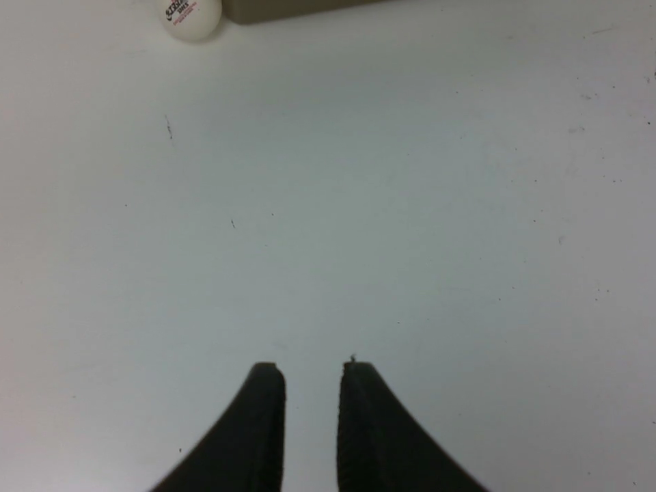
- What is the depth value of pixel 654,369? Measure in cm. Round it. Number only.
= 37
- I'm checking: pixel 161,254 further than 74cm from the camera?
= nope
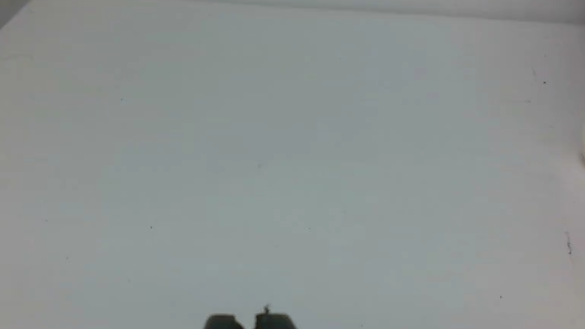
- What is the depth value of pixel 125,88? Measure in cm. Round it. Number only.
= 47
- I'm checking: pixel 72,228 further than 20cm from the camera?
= yep
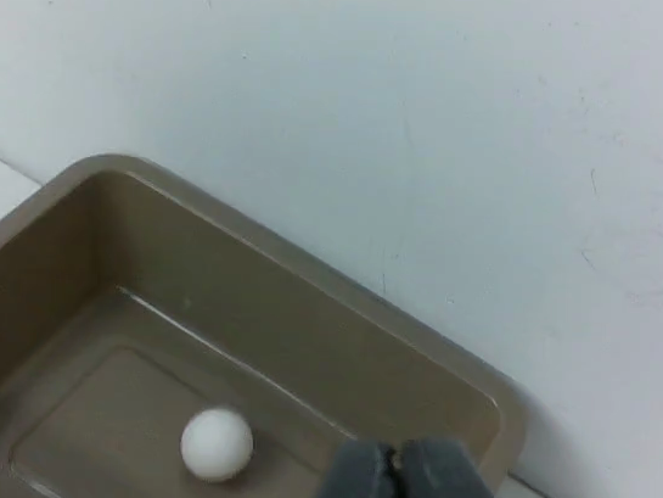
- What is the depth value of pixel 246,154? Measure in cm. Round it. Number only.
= 63
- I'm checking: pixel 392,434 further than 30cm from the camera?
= yep
